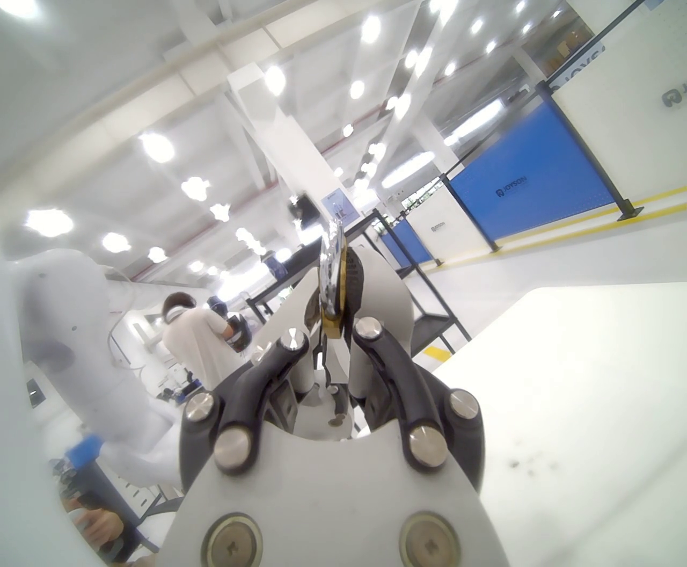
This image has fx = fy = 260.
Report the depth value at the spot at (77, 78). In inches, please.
87.7 inches
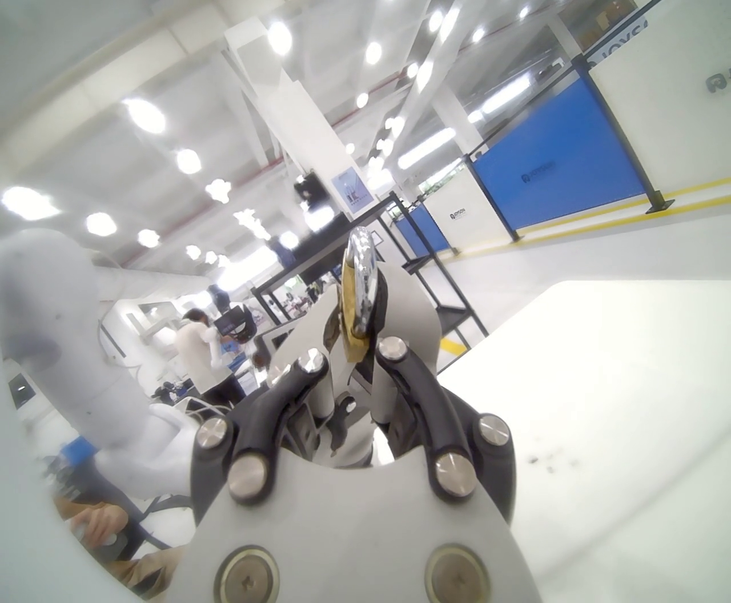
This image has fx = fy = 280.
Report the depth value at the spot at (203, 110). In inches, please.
132.4 inches
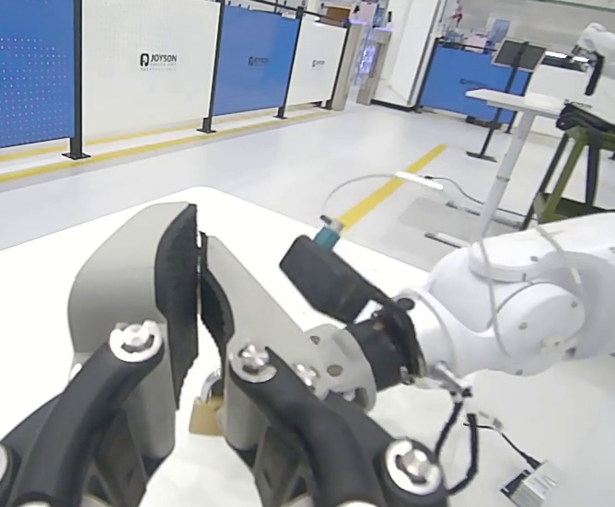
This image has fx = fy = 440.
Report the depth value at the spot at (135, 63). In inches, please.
108.5 inches
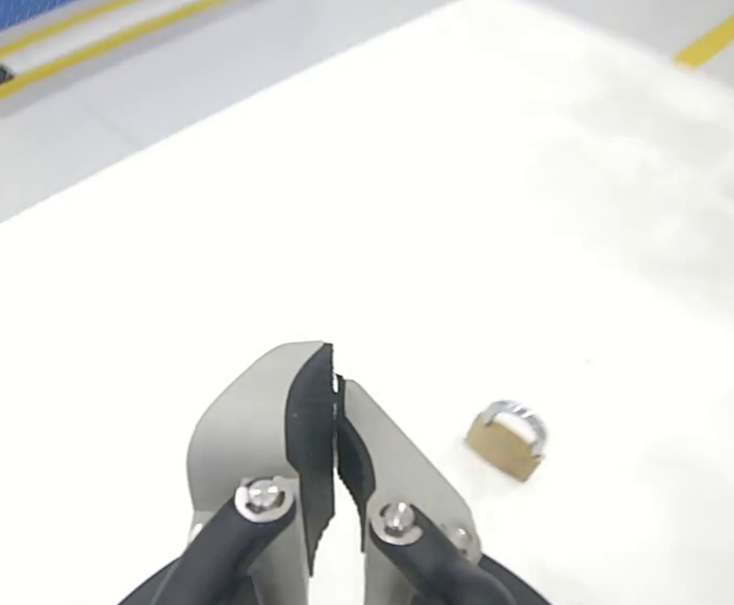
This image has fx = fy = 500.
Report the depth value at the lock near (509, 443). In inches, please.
11.0 inches
